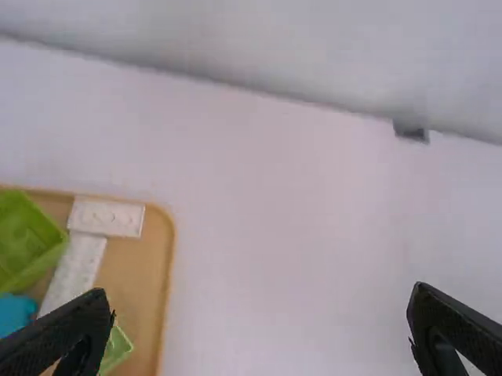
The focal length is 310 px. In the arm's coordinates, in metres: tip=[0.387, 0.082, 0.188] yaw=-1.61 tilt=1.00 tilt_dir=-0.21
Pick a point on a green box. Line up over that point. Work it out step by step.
Green box: at (34, 242)
Spot straight below the gripper: (197, 345)
Gap right in the image ~ -0.147 m
Gap up in the image ~ 0.073 m
Image right, in the arm's axes = (cos(yaw), sin(yaw)) = (cos(-1.61), sin(-1.61)) = (-0.039, -0.999)
Image up, in the arm's axes = (-sin(yaw), cos(yaw)) = (0.999, -0.039)
Move = gap right * image right + gap up * image up = -0.147 * (-0.039, -0.999) + 0.073 * (0.999, -0.039) = (0.079, 0.144) m
New position = tip + move = (0.387, 0.082) + (0.079, 0.144) = (0.466, 0.226) m
Distance to move = sqrt(0.079**2 + 0.144**2) = 0.164 m
Lined up before the move (within 0.02 m)? 0.164 >= 0.02, so no
